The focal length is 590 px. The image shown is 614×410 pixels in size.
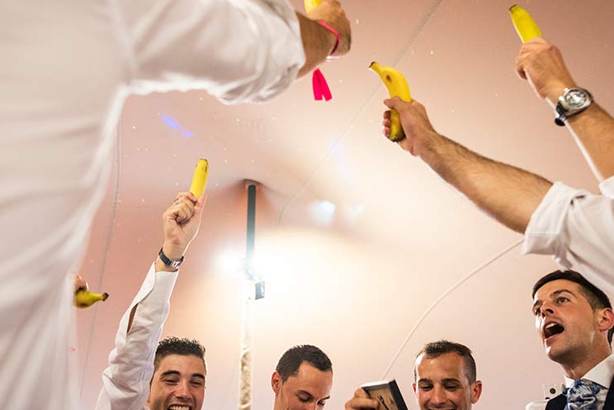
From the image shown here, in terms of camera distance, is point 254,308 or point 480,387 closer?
point 480,387

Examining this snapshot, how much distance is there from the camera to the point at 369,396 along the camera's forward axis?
6.76 feet

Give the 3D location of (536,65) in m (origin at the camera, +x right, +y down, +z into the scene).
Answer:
(0.67, -0.40, 1.75)

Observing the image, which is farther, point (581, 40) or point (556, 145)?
point (556, 145)

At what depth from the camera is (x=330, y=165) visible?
412 centimetres

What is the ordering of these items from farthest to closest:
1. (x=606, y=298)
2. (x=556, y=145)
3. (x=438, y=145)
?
(x=556, y=145) → (x=606, y=298) → (x=438, y=145)

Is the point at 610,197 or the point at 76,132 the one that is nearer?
the point at 76,132

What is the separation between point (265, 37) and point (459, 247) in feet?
12.9

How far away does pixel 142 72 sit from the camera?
911 millimetres

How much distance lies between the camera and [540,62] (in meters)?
1.75

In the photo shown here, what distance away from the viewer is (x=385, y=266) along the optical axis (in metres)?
5.04

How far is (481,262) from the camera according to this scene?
4.88 m

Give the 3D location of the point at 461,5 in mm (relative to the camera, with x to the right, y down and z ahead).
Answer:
(763, -983, 2984)

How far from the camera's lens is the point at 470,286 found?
511 centimetres

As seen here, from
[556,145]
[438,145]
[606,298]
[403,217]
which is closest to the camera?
[438,145]

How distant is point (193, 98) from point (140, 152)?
2.18 ft

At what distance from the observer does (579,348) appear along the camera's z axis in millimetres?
2357

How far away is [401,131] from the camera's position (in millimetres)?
1817

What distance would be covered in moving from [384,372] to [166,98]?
3766 millimetres

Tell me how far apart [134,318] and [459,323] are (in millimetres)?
3997

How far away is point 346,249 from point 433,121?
1.62m

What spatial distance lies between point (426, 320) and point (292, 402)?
2964mm

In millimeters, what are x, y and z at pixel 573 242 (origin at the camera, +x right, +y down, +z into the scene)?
(597, 84, 1330)
